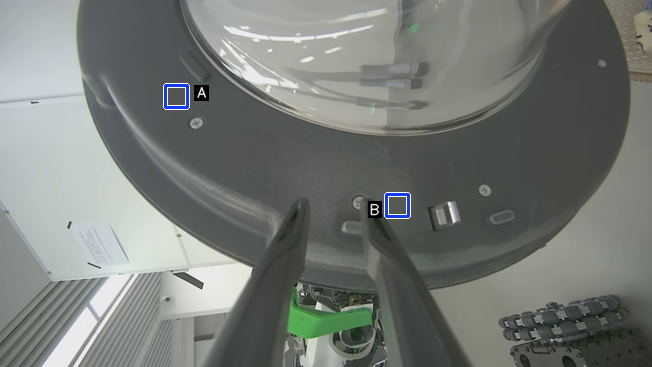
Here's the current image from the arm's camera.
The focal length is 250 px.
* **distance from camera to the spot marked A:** 165 mm
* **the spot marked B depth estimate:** 149 mm
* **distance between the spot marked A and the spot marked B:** 161 mm
